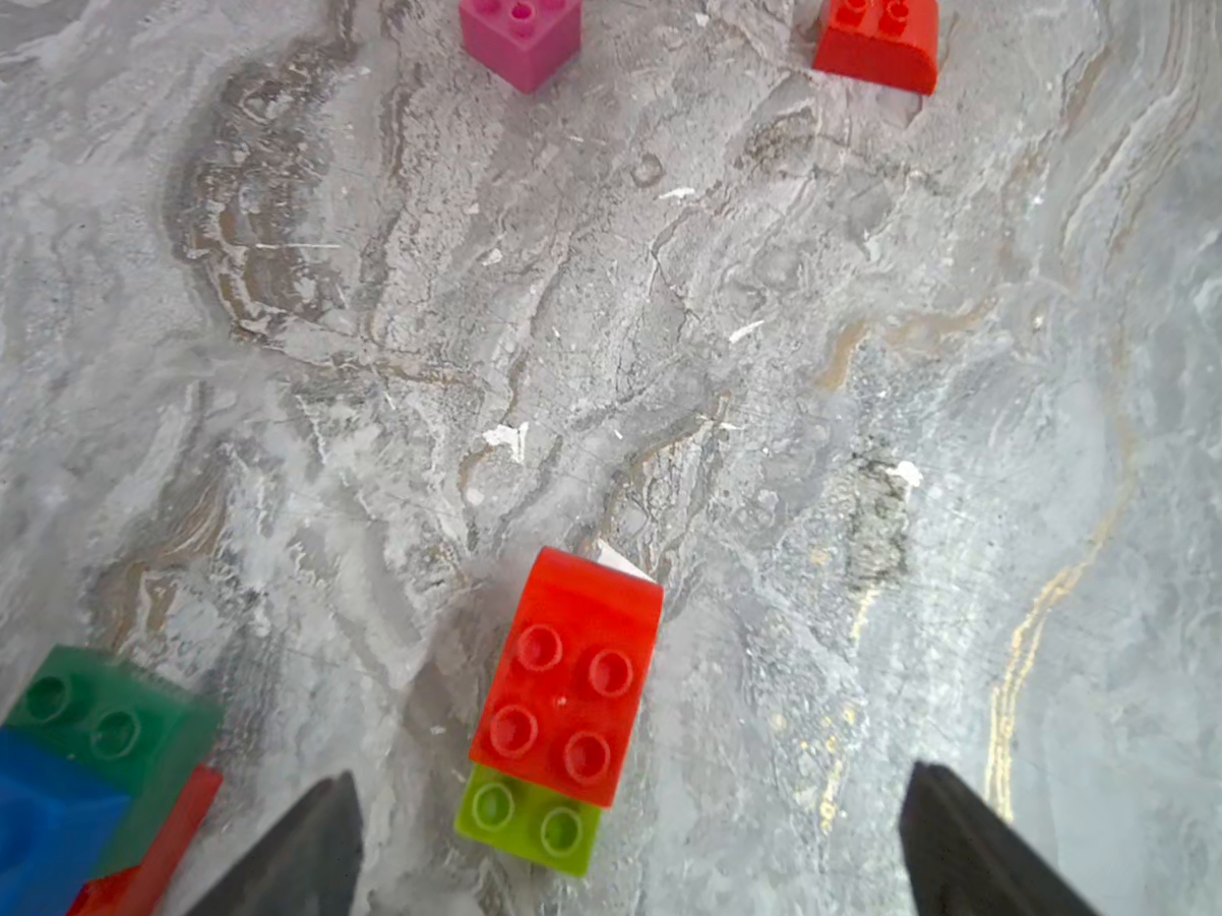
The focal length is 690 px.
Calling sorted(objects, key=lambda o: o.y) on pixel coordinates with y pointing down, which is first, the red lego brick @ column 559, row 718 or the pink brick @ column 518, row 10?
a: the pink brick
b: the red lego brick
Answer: a
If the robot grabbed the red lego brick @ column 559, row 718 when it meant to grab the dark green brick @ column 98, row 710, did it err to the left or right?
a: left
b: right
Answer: b
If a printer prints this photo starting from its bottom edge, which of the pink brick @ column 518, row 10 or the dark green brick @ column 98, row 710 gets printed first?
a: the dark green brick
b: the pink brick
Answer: a
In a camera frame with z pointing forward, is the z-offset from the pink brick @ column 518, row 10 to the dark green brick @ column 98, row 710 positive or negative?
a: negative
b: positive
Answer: a
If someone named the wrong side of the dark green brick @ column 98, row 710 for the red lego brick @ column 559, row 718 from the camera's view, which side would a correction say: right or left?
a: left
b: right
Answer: b
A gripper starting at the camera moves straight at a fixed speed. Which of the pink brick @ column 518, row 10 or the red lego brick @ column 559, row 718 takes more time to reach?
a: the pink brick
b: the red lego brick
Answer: a
